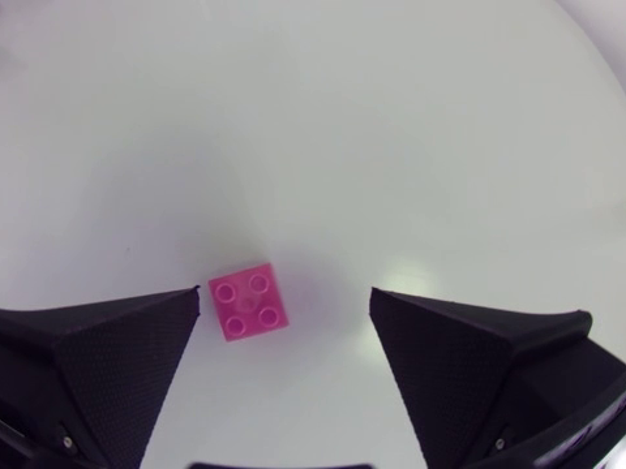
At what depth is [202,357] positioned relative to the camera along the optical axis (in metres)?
0.15

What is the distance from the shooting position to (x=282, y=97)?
0.550 ft

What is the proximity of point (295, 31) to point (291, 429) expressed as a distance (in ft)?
0.85

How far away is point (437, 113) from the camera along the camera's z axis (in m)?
0.18

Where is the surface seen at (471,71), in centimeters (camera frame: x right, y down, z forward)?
(12.9, -12.6, 18.5)

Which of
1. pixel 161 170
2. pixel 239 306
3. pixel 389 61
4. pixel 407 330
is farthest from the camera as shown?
pixel 389 61

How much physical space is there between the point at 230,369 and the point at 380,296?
0.10 m

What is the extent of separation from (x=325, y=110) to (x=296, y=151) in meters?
0.03

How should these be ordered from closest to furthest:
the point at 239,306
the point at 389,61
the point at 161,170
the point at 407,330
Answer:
the point at 407,330 → the point at 239,306 → the point at 161,170 → the point at 389,61

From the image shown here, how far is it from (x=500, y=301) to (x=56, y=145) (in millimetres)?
332

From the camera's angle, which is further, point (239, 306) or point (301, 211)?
point (301, 211)

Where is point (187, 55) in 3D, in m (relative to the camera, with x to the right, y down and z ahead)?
(-0.086, -0.126, 0.167)

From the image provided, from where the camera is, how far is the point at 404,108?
17.4 centimetres

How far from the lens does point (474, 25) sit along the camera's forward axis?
19.4cm

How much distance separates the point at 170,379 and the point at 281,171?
0.394ft

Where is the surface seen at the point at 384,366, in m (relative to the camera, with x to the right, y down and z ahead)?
(0.042, 0.076, 0.155)

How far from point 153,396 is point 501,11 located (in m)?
0.41

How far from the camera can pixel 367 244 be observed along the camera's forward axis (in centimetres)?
16.2

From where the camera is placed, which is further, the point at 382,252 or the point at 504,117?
the point at 504,117

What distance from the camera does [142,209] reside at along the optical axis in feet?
0.50

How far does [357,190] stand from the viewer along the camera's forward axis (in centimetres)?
16.5

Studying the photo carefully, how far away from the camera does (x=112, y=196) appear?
0.15m
